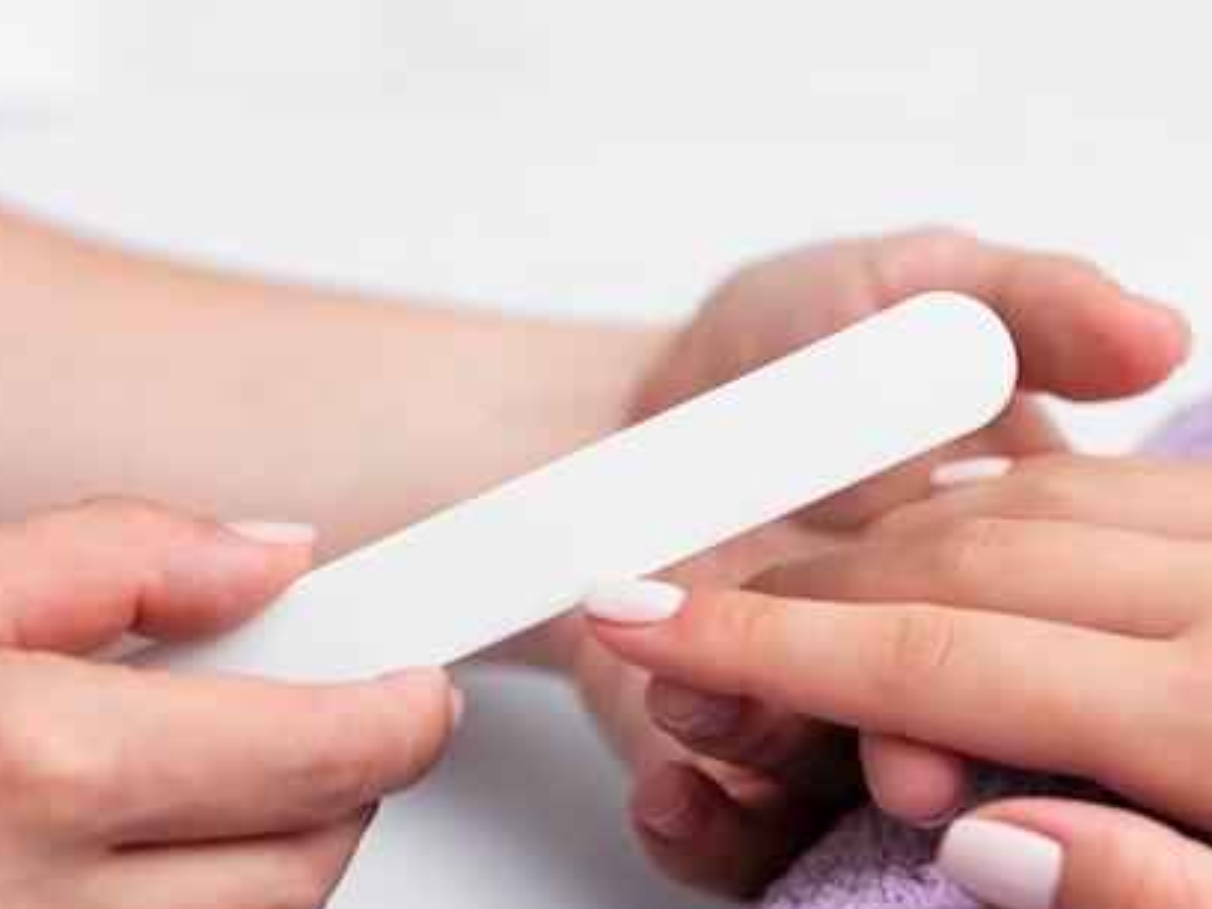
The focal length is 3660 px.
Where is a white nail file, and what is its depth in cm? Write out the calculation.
Location: (631, 500)
Edge pixels: (132, 660), (1011, 340)
Size in pixels = √((1011 − 132)² + (660 − 340)²) = 935 px
Physical size ≈ 12.3 cm
Depth = focal length × physical size / size in pixels = 3660 × 12.3 / 935 = 48.1 cm
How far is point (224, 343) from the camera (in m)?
0.672
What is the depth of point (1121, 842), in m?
0.453
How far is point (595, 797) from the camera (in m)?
0.631
